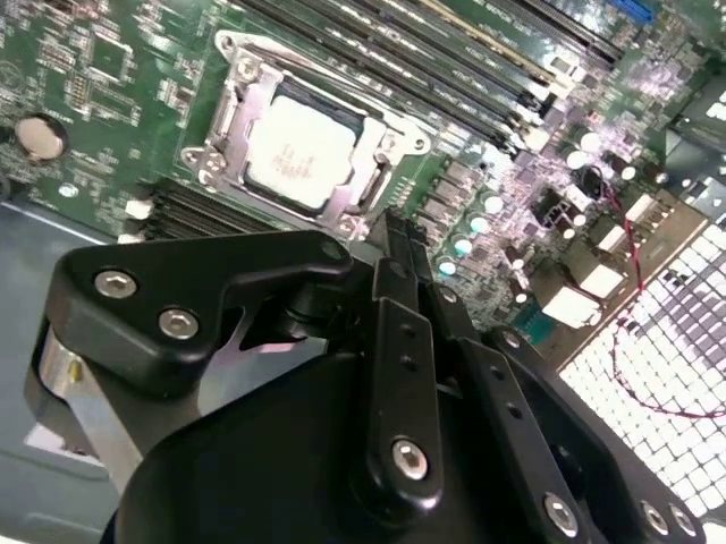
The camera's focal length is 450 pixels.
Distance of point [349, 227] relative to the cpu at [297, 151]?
Around 4.6 cm
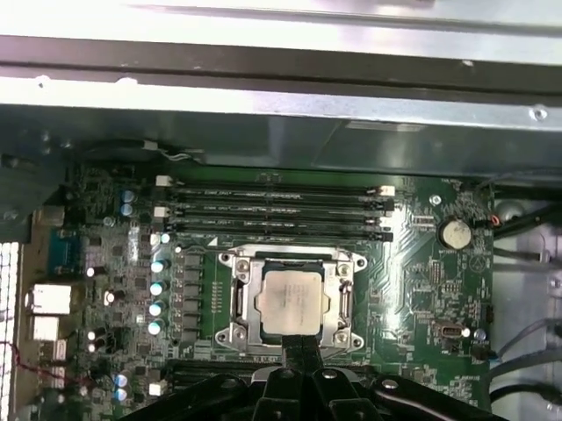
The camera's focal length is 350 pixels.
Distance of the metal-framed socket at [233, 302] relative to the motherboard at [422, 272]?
Around 13.4 cm
